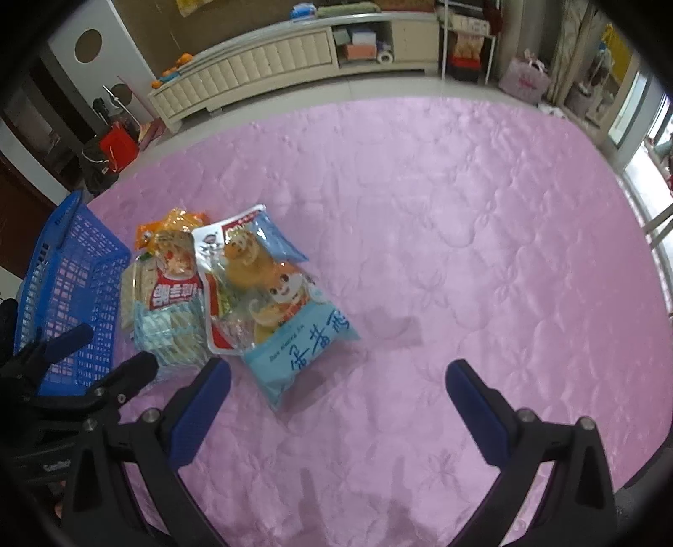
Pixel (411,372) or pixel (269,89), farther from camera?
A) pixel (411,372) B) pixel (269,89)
B
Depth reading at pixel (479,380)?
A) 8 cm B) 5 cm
A
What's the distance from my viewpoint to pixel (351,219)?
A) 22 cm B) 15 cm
A
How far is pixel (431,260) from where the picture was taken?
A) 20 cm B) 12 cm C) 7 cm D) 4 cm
A
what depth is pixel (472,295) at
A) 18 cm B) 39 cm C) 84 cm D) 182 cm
A
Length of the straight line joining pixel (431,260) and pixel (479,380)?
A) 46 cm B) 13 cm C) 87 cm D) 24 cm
B
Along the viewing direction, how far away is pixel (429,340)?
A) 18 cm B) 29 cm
A
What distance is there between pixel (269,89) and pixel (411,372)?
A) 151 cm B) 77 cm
A
